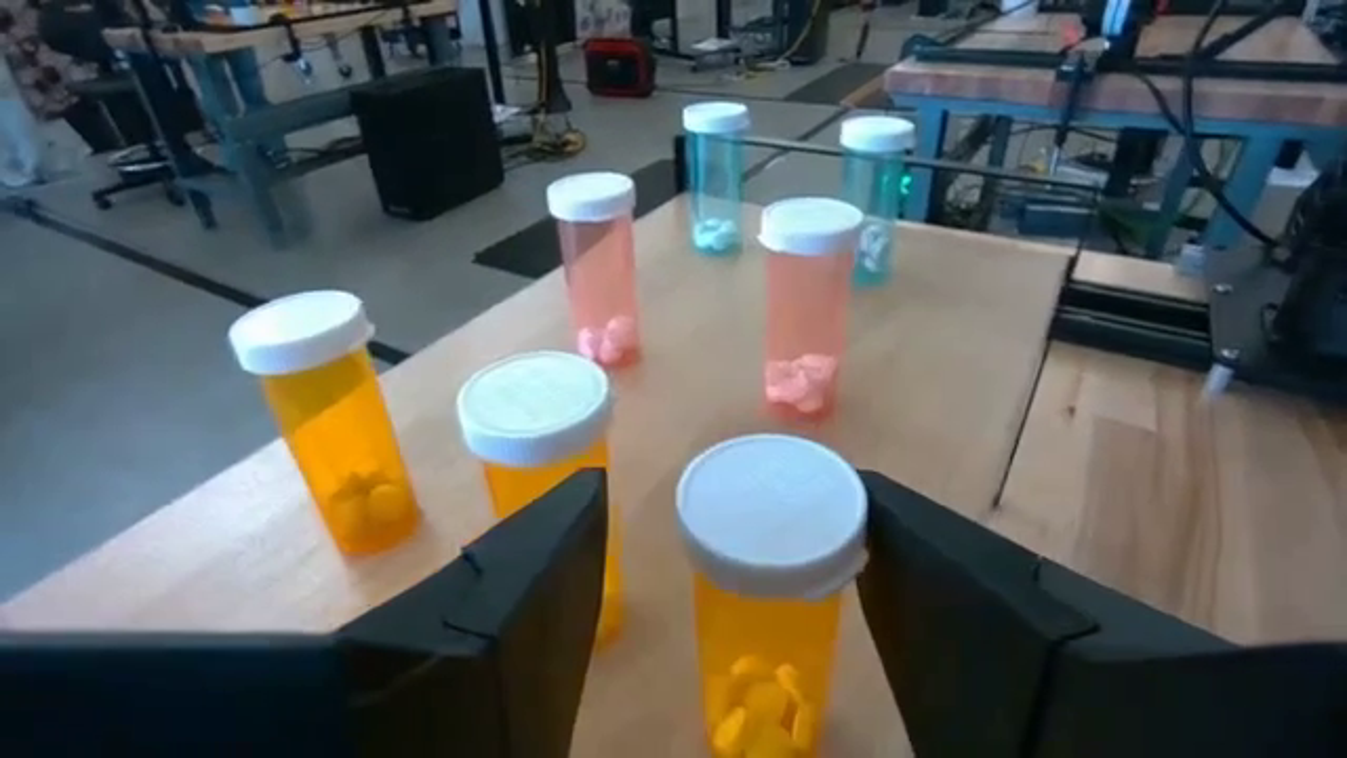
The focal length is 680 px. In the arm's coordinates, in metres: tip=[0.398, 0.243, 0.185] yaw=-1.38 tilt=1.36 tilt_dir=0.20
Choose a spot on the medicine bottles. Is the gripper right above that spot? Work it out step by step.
Medicine bottles: at (777, 601)
Going straight down, the gripper lands at: (740, 503)
Error right in the picture ~ 0.003 m
Error up in the picture ~ -0.022 m
Picture right, in the arm's axes = (cos(yaw), sin(yaw)) = (cos(-1.38), sin(-1.38)) = (0.190, -0.982)
Picture up, in the arm's axes = (-sin(yaw), cos(yaw)) = (0.982, 0.190)
Move = error right * picture right + error up * picture up = 0.003 * (0.190, -0.982) + (-0.022) * (0.982, 0.190) = (-0.021, -0.007) m
Goal = tip + move = (0.398, 0.243) + (-0.021, -0.007) = (0.377, 0.236) m
Distance to move = sqrt((-0.021)**2 + (-0.007)**2) = 0.022 m
Lined up (within 0.02 m)? 0.022 >= 0.02, so no
